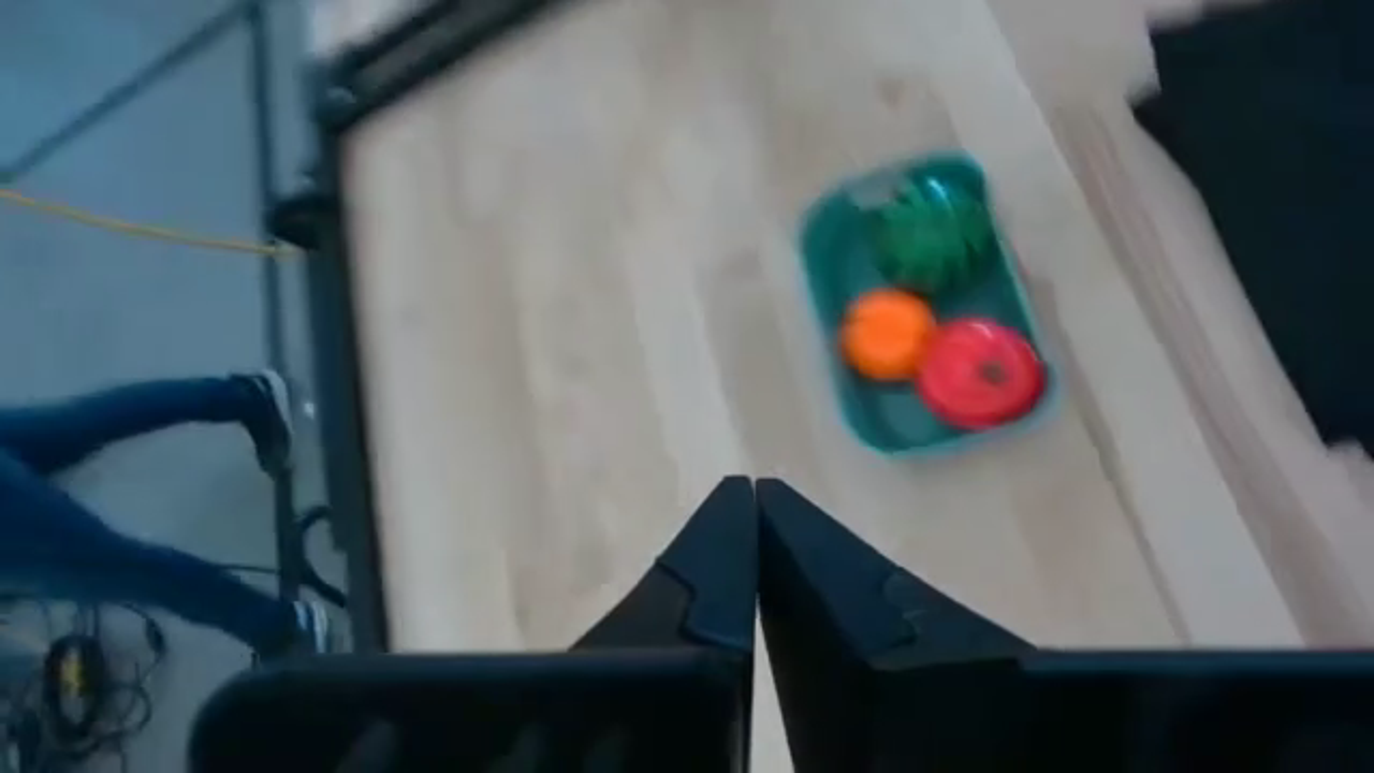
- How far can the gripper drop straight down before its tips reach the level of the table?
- 297 mm
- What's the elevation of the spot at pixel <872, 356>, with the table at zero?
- 31 mm
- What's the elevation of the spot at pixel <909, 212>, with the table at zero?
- 54 mm
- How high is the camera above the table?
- 403 mm
